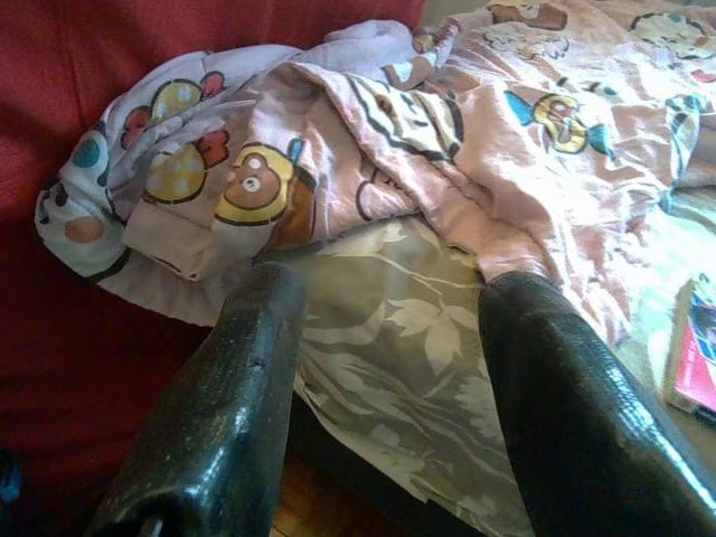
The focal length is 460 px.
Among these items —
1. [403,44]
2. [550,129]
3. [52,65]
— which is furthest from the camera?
[403,44]

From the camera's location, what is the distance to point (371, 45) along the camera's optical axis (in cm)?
54.1

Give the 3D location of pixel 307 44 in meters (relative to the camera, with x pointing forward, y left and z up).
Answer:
(0.600, 0.069, 0.299)

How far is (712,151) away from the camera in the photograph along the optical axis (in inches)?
20.88

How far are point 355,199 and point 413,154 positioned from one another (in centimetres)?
8.1

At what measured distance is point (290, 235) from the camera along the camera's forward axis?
1.257ft

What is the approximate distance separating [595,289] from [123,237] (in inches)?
15.95

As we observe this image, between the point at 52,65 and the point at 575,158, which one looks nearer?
the point at 52,65

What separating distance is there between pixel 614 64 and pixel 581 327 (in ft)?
2.886

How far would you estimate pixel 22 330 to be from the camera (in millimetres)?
440

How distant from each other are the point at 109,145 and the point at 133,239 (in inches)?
3.42

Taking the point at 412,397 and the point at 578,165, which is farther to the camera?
the point at 578,165

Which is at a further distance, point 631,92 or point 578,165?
point 631,92

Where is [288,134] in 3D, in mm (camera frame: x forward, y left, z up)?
(391, 61, 116)

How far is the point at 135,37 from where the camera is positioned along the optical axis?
1.334ft

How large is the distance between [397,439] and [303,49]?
50.1 cm

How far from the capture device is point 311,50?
0.498 meters

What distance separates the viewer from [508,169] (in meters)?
0.396

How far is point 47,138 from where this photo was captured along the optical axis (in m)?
0.385

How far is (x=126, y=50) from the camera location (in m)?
0.408

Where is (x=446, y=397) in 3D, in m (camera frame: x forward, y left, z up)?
(0.380, -0.074, -0.108)

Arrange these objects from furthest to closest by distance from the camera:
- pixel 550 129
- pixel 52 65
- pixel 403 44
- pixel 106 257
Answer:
pixel 403 44 → pixel 550 129 → pixel 106 257 → pixel 52 65

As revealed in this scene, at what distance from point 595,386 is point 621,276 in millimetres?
382
